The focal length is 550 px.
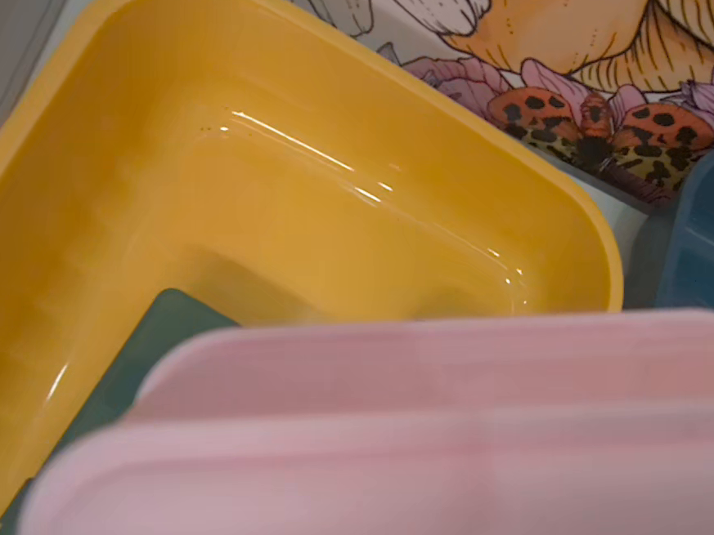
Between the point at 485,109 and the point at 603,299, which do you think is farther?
the point at 485,109

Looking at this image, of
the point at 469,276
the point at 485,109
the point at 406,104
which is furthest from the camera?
the point at 485,109

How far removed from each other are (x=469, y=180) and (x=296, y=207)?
0.301ft

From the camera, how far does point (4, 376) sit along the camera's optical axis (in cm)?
25.7

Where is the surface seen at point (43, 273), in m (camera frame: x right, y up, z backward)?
(-0.122, -0.005, -0.259)

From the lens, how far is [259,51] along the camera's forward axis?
0.921ft

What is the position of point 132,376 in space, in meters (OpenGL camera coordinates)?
(-0.089, -0.044, -0.249)

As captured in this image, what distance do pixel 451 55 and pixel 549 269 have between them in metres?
0.133

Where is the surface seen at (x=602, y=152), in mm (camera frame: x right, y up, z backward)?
(166, 73, -357)

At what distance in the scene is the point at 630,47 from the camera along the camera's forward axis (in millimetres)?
283

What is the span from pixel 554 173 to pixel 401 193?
0.086 meters

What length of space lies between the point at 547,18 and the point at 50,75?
0.718 ft

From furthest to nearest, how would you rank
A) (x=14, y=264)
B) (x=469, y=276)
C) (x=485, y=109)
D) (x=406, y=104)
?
(x=485, y=109) > (x=469, y=276) > (x=406, y=104) > (x=14, y=264)

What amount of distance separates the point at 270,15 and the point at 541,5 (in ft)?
0.435

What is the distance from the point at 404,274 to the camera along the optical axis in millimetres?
307

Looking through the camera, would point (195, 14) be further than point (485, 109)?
No

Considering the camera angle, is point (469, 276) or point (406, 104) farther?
point (469, 276)

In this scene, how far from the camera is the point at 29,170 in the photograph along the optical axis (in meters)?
0.231

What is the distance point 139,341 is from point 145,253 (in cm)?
5.2

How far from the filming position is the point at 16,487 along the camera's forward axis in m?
0.257

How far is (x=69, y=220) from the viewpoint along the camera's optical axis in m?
0.263

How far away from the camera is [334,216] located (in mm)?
309

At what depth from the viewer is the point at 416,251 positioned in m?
0.311
